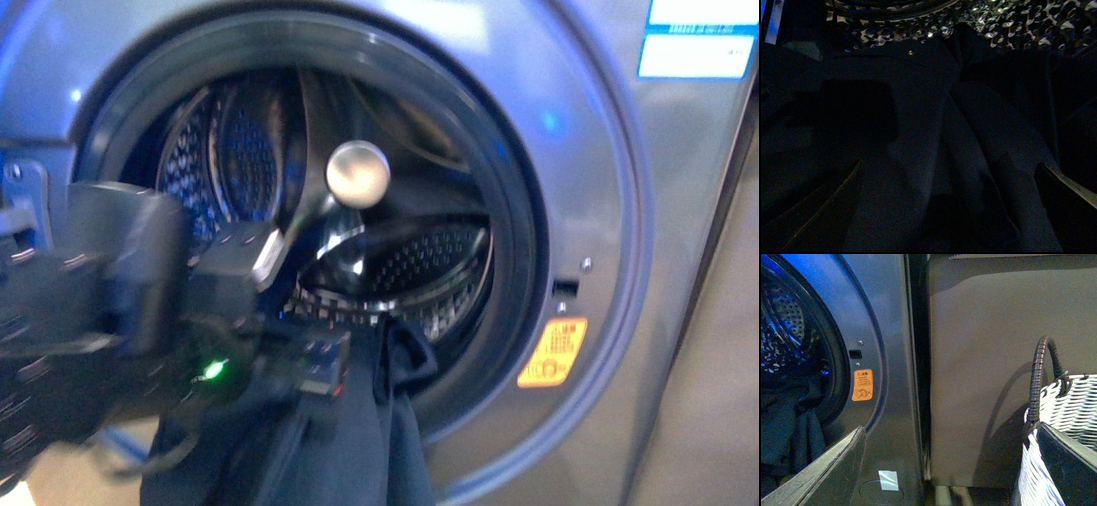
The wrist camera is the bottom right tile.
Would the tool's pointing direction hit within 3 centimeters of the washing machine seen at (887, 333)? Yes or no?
no
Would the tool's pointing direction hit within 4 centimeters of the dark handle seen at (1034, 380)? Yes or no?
no
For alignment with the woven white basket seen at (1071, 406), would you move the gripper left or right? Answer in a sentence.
Relative to the end effector, the woven white basket seen at (1071, 406) falls on the right.
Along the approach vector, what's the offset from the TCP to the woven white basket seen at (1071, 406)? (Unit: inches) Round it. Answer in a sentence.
The forward distance from the fingertips along the gripper's pointing direction to the woven white basket seen at (1071, 406) is 8 inches.
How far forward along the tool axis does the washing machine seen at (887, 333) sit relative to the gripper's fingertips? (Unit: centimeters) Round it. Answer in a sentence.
Looking down the gripper's axis, the fingertips are behind the washing machine seen at (887, 333) by 22 centimeters.
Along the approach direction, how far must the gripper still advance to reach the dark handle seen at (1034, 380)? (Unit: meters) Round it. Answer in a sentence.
The forward offset of the dark handle seen at (1034, 380) from the gripper's fingertips along the gripper's pointing direction is 0.12 meters.
